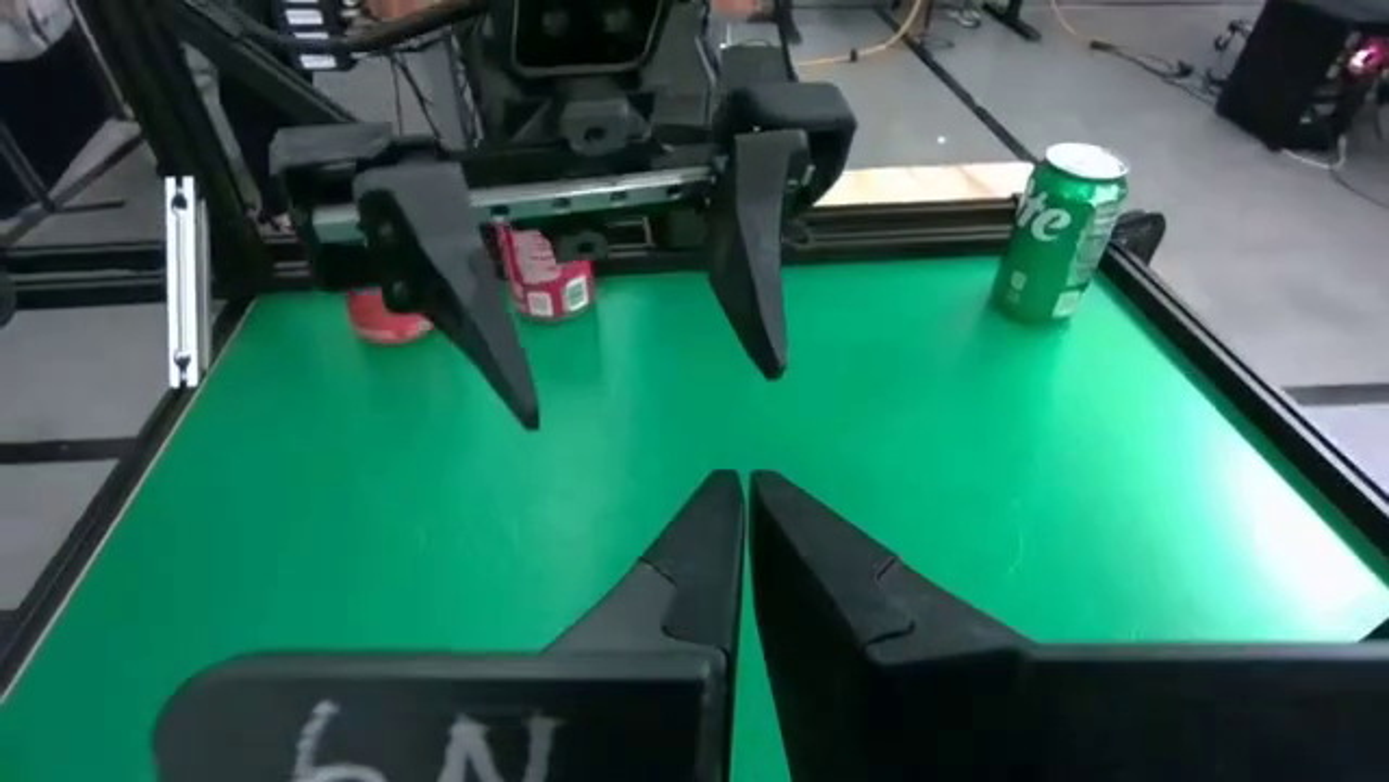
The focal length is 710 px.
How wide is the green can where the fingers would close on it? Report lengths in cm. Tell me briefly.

Close to 6.5 cm.

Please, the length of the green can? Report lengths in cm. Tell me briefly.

Looks like 13.0 cm.

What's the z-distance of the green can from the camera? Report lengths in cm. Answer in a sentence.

It's roughly 47.7 cm from the lens.

